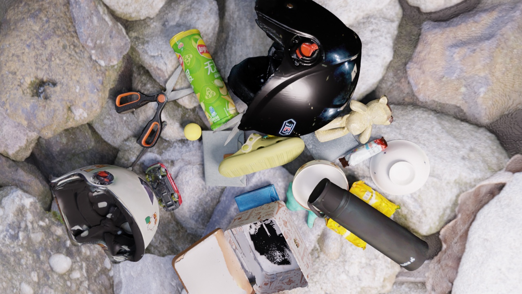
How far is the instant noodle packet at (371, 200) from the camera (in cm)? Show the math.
Opposite edges: (379, 192), (343, 237)
Actual size across the line of sight ≈ 12.0 cm
Apparent size = sqrt((379 - 343)^2 + (237 - 192)^2) = 58 px
Focal length ≈ 370 px
Distance from the camera = focal length * actual size / apparent size = 370 * 12.0 / 58 = 76.6 cm
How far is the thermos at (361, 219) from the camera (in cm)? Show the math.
Opposite edges: (313, 191), (426, 259)
Actual size across the line of sight ≈ 26.3 cm
Apparent size = sqrt((426 - 313)^2 + (259 - 191)^2) = 132 px
Distance from the camera = focal length * actual size / apparent size = 370 * 26.3 / 132 = 73.7 cm
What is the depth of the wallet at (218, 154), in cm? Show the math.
Opposite edges: (223, 130), (223, 186)
Actual size across the line of sight ≈ 12.8 cm
Apparent size = 186 - 130 = 56 px
Distance from the camera = focal length * actual size / apparent size = 370 * 12.8 / 56 = 84.6 cm
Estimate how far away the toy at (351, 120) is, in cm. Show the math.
Opposite edges: (323, 142), (384, 95)
Actual size across the line of sight ≈ 15.4 cm
Apparent size = sqrt((384 - 323)^2 + (142 - 95)^2) = 77 px
Distance from the camera = focal length * actual size / apparent size = 370 * 15.4 / 77 = 74.0 cm
